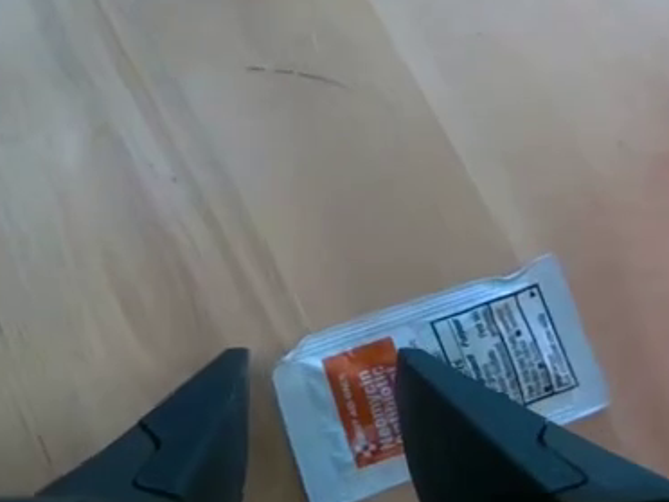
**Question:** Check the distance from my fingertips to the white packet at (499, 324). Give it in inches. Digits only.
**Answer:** 1.5

